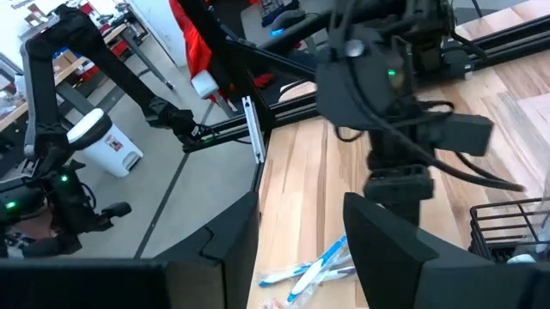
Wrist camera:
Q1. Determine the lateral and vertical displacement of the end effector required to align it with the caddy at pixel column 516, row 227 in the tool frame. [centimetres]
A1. Move 26.9 cm to the right and 13.6 cm down.

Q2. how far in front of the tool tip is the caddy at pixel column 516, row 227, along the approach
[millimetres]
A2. 176 mm in the pointing direction.

